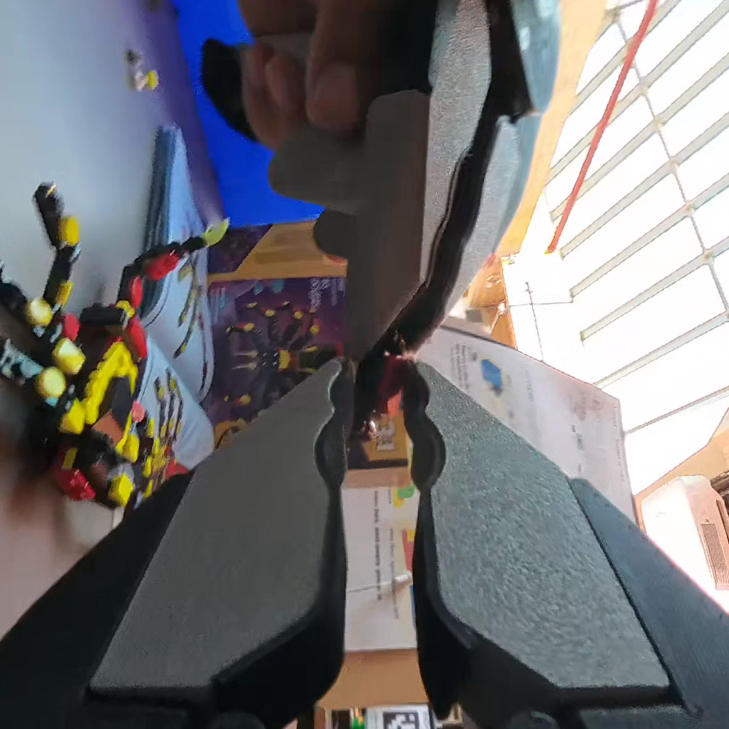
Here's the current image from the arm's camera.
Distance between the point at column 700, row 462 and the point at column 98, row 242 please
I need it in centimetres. 382.2 cm
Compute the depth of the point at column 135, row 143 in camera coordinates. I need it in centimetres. 31.3 cm
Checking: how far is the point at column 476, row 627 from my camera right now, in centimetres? 6.7 cm
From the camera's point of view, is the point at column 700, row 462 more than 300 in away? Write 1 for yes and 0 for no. 0
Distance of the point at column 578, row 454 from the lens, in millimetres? 619 mm
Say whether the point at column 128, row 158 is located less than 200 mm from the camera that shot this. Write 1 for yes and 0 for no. 0
